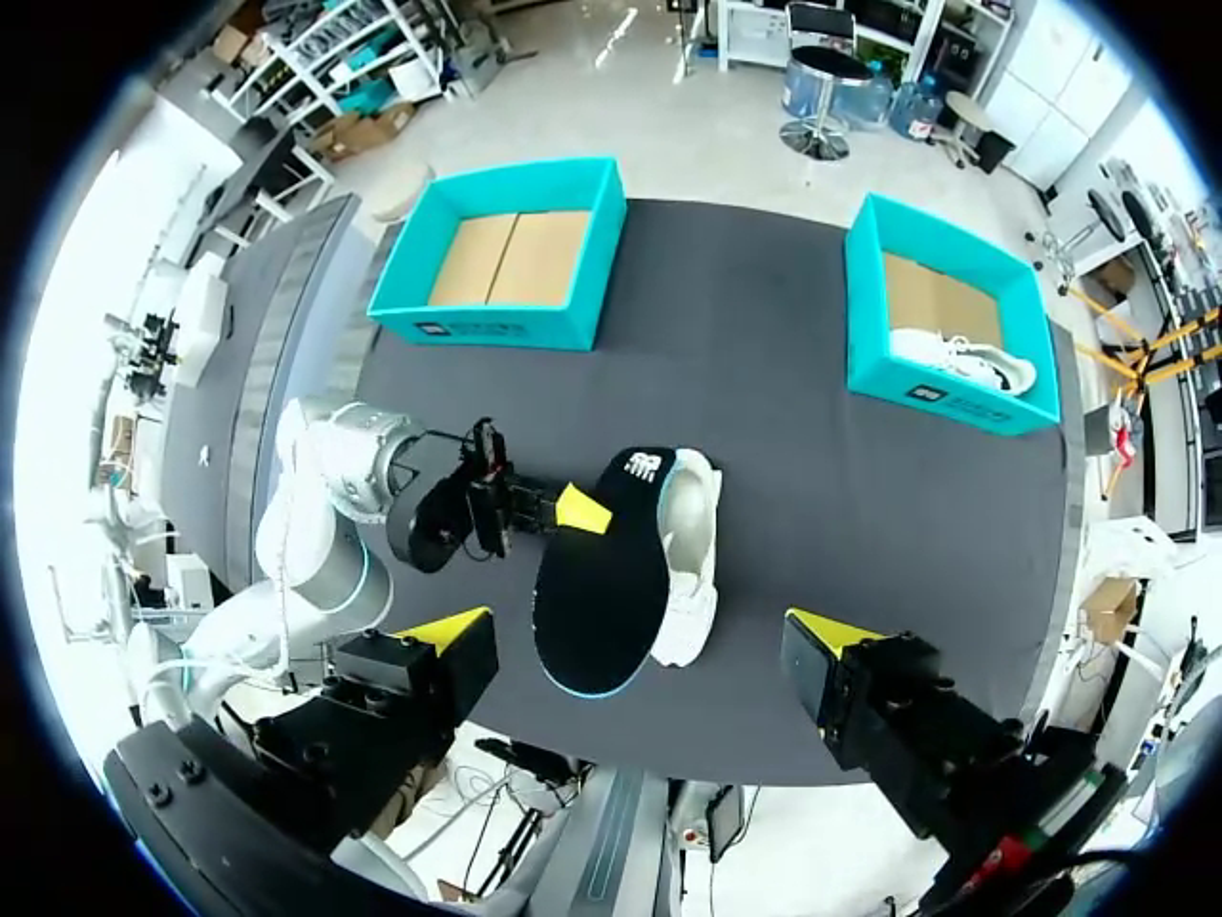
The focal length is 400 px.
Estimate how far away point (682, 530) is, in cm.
48.2
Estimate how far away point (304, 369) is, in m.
0.827
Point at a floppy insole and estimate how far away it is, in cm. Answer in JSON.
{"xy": [604, 583], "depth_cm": 24.7}
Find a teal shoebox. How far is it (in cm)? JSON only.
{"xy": [888, 228], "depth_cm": 49.0}
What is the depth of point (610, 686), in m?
0.192
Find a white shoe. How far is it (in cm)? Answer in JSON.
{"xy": [694, 488], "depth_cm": 48.0}
